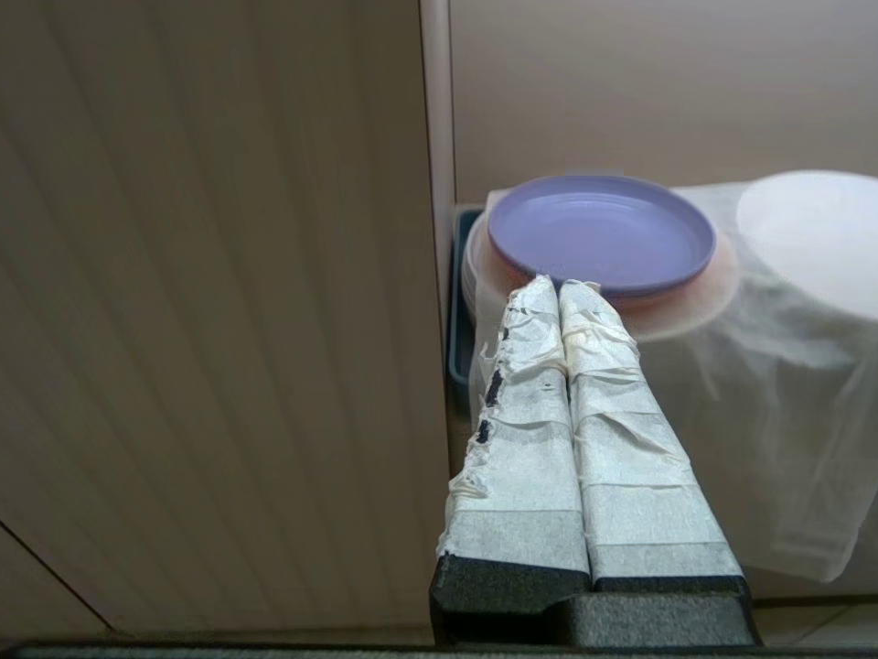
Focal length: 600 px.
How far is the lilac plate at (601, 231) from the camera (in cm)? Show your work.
Actual size ~ 19.1 cm
Opposite edges: (499, 202), (708, 262)
Size in pixels = sqrt((708 - 499)**2 + (262 - 202)**2) = 217 px
Depth = focal length * actual size / size in pixels = 600 * 19.1 / 217 = 52.8 cm
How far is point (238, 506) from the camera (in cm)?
50.3
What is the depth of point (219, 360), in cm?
38.5
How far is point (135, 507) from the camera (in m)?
0.500
